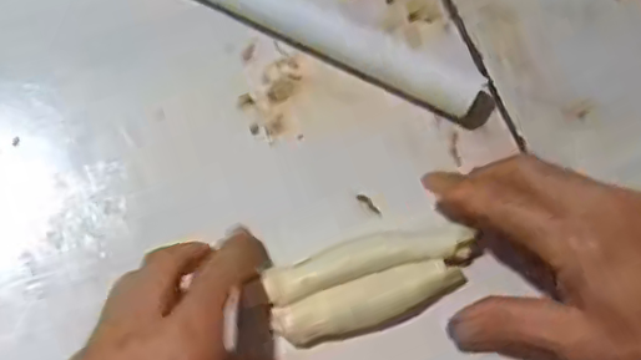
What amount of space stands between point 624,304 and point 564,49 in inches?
6.88

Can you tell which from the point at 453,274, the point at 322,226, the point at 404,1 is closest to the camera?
the point at 453,274

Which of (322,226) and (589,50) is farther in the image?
(322,226)

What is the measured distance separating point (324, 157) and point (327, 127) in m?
0.02

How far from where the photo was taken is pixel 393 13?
41.6cm

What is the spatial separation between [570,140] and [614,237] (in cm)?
11.4

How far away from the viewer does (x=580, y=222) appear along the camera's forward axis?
0.31 meters

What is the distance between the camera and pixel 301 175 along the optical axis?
48.1cm

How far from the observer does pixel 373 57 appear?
39.3 cm

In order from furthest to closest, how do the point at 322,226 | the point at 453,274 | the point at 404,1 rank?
the point at 322,226
the point at 404,1
the point at 453,274

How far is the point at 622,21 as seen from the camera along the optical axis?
42.7 centimetres

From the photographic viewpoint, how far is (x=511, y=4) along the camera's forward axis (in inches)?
16.63

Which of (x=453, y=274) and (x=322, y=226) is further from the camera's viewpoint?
(x=322, y=226)

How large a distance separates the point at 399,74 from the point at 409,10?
0.170 feet

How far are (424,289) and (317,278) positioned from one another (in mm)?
54

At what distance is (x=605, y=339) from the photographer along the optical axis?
0.31 metres

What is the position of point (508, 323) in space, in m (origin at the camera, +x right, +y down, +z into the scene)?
(0.086, 0.066, 0.333)

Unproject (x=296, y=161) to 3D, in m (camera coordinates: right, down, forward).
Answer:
(-0.017, -0.013, 0.481)

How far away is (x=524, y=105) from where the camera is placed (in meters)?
0.41

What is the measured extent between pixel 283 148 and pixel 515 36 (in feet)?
0.54

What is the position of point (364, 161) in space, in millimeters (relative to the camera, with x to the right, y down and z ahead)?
(29, -13, 476)

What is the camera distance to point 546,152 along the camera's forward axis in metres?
0.41
